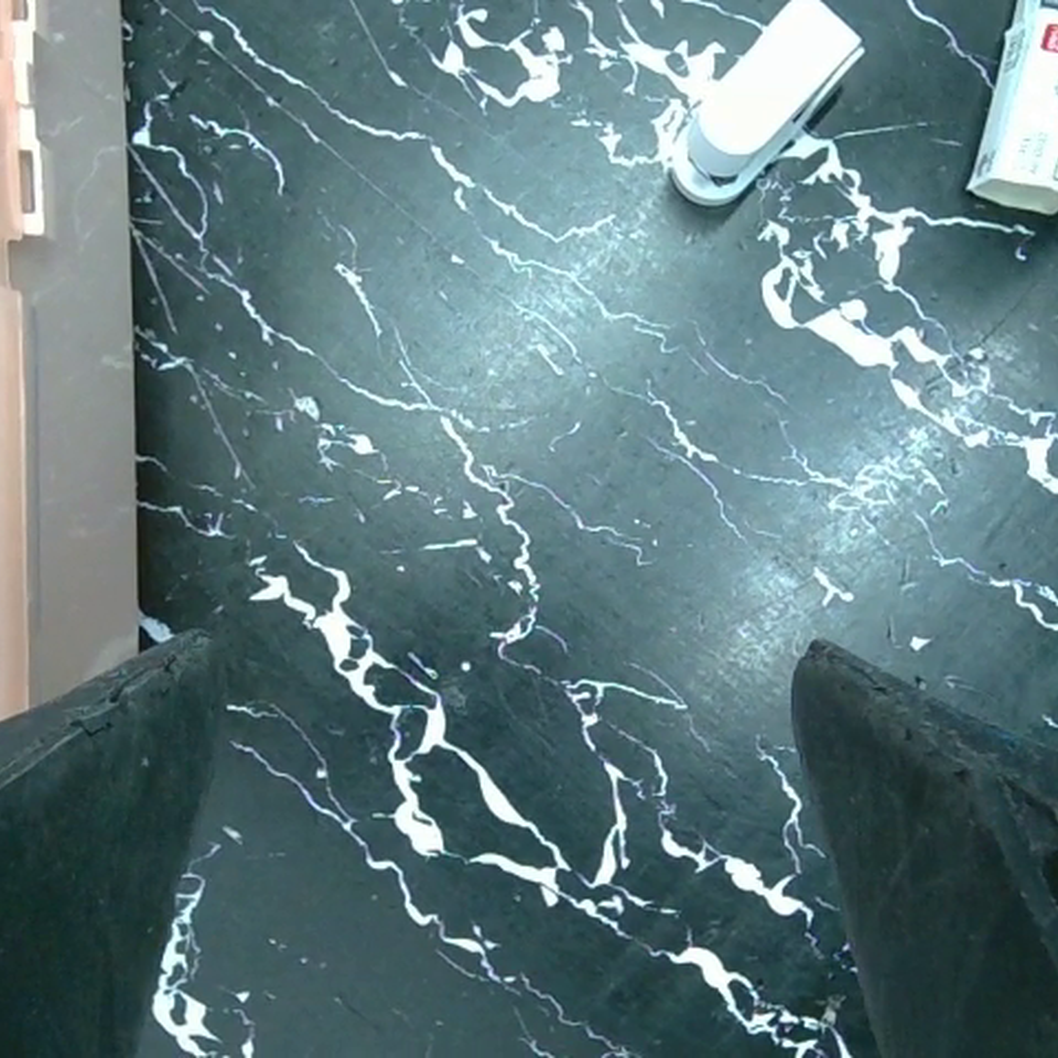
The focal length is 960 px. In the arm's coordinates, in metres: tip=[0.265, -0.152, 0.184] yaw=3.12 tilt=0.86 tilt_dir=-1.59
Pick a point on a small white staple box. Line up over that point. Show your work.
Small white staple box: at (1034, 186)
Where the gripper would land: (514, 583)
Gap right in the picture: about 0.161 m
Gap up in the picture: about 0.125 m
Picture right, in the arm's axes = (cos(yaw), sin(yaw)) = (cos(3.12), sin(3.12)) = (-1.000, 0.022)
Picture up, in the arm's axes = (-sin(yaw), cos(yaw)) = (-0.022, -1.000)
Move = gap right * picture right + gap up * picture up = 0.161 * (-1.000, 0.022) + 0.125 * (-0.022, -1.000) = (-0.164, -0.121) m
Target = tip + move = (0.265, -0.152) + (-0.164, -0.121) = (0.101, -0.273) m
Distance to move = sqrt((-0.164)^2 + (-0.121)^2) = 0.204 m
Lined up before moving (within 0.02 m)? 0.204 >= 0.02, so no
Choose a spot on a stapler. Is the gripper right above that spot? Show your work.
Stapler: at (774, 89)
Where the gripper would land: (514, 583)
Gap right in the picture: about 0.076 m
Gap up in the picture: about 0.147 m
Picture right, in the arm's axes = (cos(yaw), sin(yaw)) = (cos(3.12), sin(3.12)) = (-1.000, 0.022)
Picture up, in the arm's axes = (-sin(yaw), cos(yaw)) = (-0.022, -1.000)
Move = gap right * picture right + gap up * picture up = 0.076 * (-1.000, 0.022) + 0.147 * (-0.022, -1.000) = (-0.079, -0.145) m
Target = tip + move = (0.265, -0.152) + (-0.079, -0.145) = (0.186, -0.297) m
Distance to move = sqrt((-0.079)^2 + (-0.145)^2) = 0.165 m
Lined up (within 0.02 m)? 0.165 >= 0.02, so no
